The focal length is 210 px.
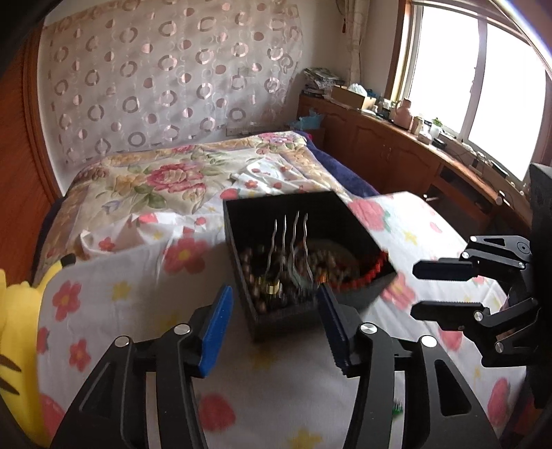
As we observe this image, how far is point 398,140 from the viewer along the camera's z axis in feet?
3.691

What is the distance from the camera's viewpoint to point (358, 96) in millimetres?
1299

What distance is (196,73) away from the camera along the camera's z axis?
1264 mm

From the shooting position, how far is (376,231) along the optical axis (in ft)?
0.925

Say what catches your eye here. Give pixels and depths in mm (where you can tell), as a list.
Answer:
- wooden cabinet [380, 152]: 1292 mm
- black open box [345, 214]: 217 mm
- red bead bracelet [374, 271]
- yellow plush toy [21, 328]
- flowered bed sheet [138, 276]: 188 mm

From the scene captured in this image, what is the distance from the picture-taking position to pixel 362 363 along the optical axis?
6.0 cm

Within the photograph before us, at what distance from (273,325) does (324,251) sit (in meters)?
0.111

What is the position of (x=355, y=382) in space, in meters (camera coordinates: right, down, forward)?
(0.067, 0.124, 0.138)

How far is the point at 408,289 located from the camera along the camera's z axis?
213 mm

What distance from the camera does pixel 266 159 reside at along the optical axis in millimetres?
1011

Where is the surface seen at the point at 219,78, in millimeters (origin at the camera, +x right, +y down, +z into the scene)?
(-471, -1308, 1385)

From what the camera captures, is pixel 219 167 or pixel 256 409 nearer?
pixel 256 409

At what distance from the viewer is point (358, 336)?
0.072 meters

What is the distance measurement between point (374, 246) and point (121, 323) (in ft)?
0.819

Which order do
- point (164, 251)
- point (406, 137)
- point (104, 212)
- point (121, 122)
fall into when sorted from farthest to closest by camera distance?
point (121, 122), point (406, 137), point (104, 212), point (164, 251)

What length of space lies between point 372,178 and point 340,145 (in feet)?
1.368

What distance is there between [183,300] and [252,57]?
1.961 metres

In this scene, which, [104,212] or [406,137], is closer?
[104,212]
